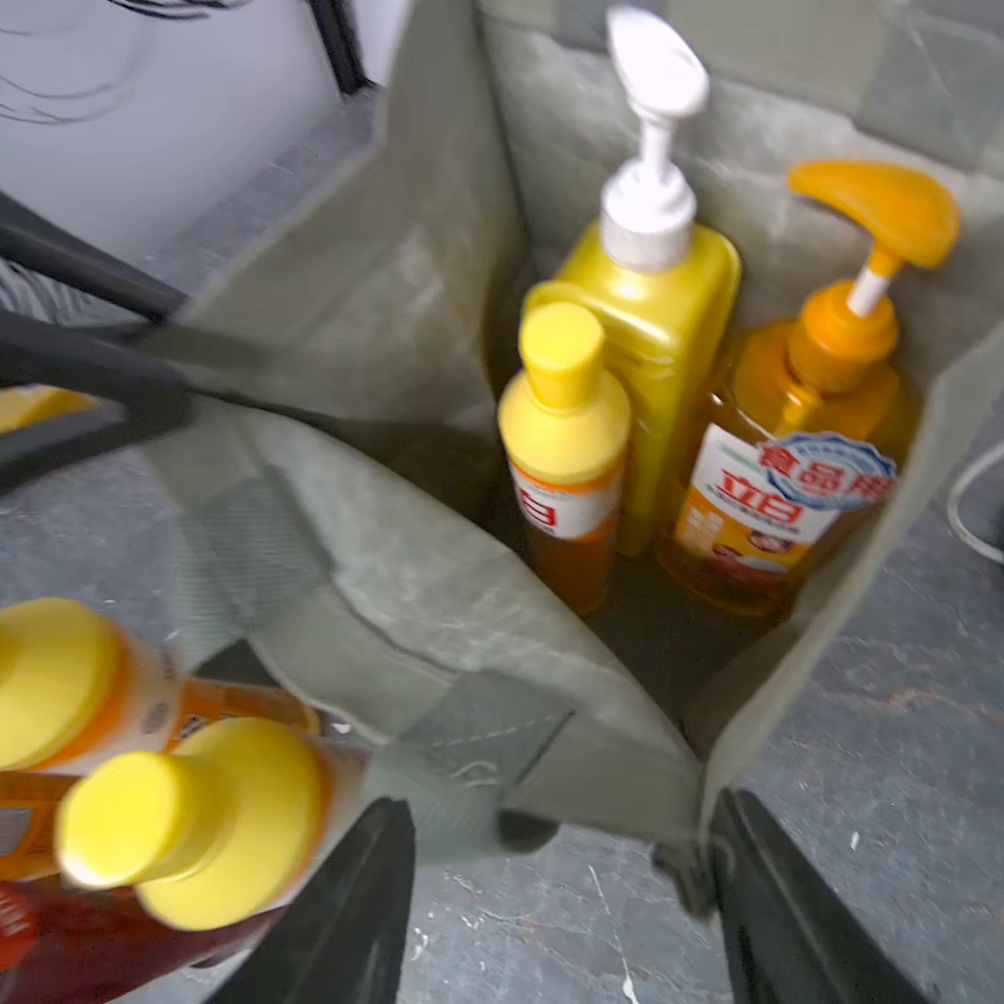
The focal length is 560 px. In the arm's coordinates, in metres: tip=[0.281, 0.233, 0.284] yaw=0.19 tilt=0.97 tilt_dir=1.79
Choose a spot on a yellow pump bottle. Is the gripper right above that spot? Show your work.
Yellow pump bottle: pixel (807, 416)
Where the gripper would land: (568, 823)
Error right in the picture ~ 0.094 m
Error up in the picture ~ 0.136 m
Picture right, in the arm's axes = (cos(yaw), sin(yaw)) = (cos(0.19), sin(0.19)) = (0.982, 0.189)
Picture up, in the arm's axes = (-sin(yaw), cos(yaw)) = (-0.189, 0.982)
Move = error right * picture right + error up * picture up = 0.094 * (0.982, 0.189) + 0.136 * (-0.189, 0.982) = (0.067, 0.151) m
New position = tip + move = (0.281, 0.233) + (0.067, 0.151) = (0.348, 0.384) m
Length of the move = sqrt(0.067**2 + 0.151**2) = 0.165 m
Lined up (within 0.02 m)? 0.165 >= 0.02, so no
